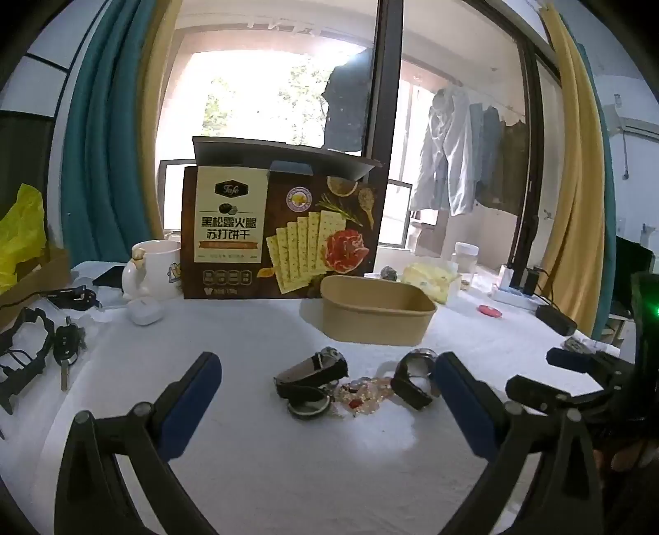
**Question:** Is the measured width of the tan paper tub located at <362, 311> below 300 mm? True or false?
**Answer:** True.

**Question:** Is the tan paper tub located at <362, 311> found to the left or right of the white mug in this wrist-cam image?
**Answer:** Right.

